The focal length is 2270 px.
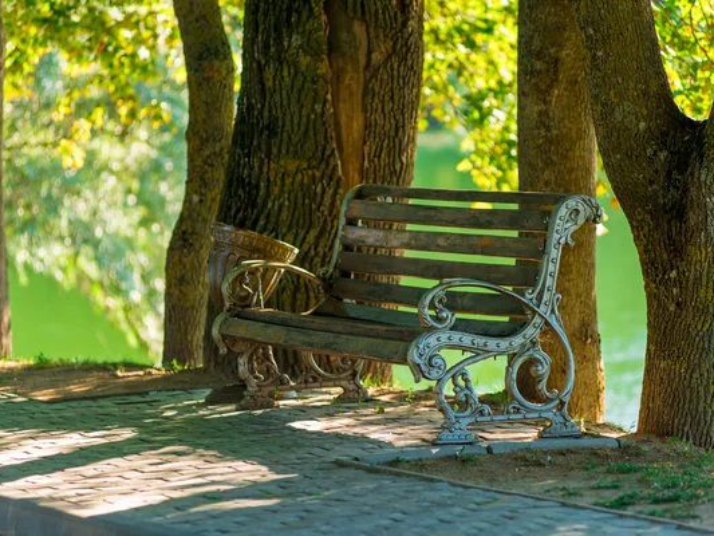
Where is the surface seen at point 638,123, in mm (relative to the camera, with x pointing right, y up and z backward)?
(1453, 744, -11699)

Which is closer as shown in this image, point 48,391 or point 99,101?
point 48,391

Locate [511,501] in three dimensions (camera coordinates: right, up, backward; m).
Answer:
(0.60, -0.91, -8.84)

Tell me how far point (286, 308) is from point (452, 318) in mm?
4368

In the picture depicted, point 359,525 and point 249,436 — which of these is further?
point 249,436

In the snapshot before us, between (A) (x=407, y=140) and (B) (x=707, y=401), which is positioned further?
(A) (x=407, y=140)

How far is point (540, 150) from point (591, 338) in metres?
1.29

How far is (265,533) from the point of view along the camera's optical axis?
801cm

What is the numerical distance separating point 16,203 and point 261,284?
25202 mm

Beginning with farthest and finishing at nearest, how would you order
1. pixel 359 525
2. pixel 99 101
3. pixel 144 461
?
pixel 99 101 > pixel 144 461 > pixel 359 525

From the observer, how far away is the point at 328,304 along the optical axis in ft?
43.0

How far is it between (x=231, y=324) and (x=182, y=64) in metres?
17.6

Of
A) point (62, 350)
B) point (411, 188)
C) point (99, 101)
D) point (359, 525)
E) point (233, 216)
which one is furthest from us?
point (62, 350)

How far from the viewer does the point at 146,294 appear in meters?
40.0

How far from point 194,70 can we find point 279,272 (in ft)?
21.8

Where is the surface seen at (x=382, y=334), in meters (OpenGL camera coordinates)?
(0.13, -0.33, -11.22)

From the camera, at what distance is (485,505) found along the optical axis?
28.6 feet

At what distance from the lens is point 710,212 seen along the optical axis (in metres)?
11.3

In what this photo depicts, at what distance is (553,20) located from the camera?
14.5 metres

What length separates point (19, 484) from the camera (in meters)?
9.48

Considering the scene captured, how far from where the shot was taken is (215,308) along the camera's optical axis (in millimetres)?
15304

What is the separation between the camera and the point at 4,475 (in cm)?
982

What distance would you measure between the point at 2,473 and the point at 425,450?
1907 mm
